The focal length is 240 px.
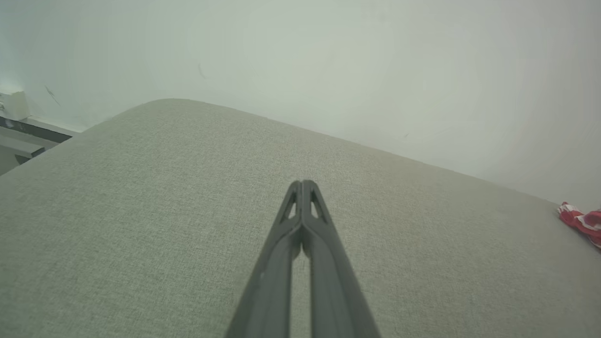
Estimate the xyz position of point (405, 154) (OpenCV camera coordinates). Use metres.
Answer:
(0.309, -0.044, 0.695)

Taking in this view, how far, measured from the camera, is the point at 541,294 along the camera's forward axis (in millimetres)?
260

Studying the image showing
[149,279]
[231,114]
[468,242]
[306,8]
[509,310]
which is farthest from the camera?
[306,8]

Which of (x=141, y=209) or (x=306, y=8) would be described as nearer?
(x=141, y=209)

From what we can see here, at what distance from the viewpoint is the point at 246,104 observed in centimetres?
65.4

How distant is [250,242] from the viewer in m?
0.226

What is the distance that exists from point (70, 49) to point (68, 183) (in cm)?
63.4

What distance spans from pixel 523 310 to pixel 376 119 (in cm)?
50.9

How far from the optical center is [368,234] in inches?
10.52

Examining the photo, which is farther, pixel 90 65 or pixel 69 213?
pixel 90 65

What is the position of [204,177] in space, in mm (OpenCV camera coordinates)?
(-116, 11, 281)

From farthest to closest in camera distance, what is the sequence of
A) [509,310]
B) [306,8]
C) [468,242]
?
1. [306,8]
2. [468,242]
3. [509,310]

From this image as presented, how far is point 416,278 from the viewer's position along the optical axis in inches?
9.30

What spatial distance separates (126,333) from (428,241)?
30.9 centimetres

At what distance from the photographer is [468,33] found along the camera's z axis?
21.33 inches

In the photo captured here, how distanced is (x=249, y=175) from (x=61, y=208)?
0.188 m

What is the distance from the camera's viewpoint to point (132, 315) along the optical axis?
15.4 cm

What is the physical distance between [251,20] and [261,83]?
0.143m

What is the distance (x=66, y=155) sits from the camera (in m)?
0.269

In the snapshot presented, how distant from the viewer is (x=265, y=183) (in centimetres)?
29.8

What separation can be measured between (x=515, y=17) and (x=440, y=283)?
641 millimetres

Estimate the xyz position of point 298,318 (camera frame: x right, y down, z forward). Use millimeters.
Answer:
(-1, 123, 184)

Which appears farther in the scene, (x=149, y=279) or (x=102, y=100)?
(x=102, y=100)
